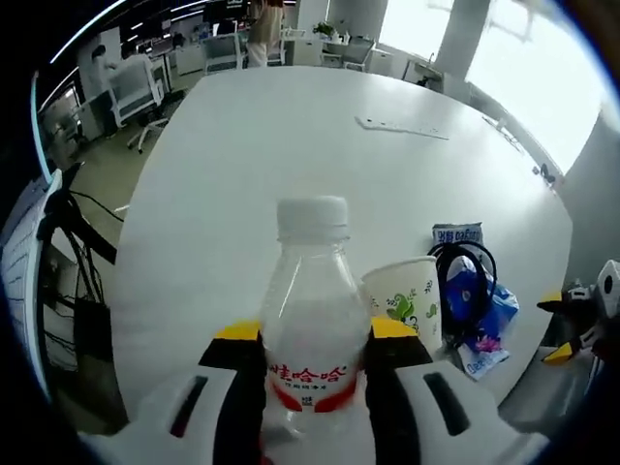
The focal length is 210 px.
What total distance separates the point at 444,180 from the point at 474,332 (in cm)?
28.0

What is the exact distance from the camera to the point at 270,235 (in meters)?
0.223

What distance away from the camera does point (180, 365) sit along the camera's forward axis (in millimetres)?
132

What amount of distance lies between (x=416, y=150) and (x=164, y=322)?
1.650 feet

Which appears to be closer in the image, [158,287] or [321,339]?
[321,339]

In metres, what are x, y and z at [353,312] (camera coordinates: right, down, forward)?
(0.015, 0.034, 0.080)

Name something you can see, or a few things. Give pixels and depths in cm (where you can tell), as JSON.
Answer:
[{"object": "wide white tabletop", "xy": [291, 145], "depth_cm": 31.7}, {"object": "clear water bottle", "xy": [310, 334]}]

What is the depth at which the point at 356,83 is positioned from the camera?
598 millimetres

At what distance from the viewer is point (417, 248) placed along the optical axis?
0.776ft

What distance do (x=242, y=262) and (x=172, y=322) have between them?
10.3cm

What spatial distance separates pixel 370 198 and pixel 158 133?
2.417 meters

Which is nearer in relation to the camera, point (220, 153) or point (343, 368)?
point (343, 368)

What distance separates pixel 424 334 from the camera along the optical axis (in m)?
0.130

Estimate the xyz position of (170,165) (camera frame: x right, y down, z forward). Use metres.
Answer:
(-0.248, -0.112, 0.270)

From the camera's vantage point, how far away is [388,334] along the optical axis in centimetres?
8.4

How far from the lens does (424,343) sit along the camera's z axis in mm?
127

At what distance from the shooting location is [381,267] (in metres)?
0.161

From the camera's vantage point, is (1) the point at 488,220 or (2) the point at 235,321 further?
(1) the point at 488,220
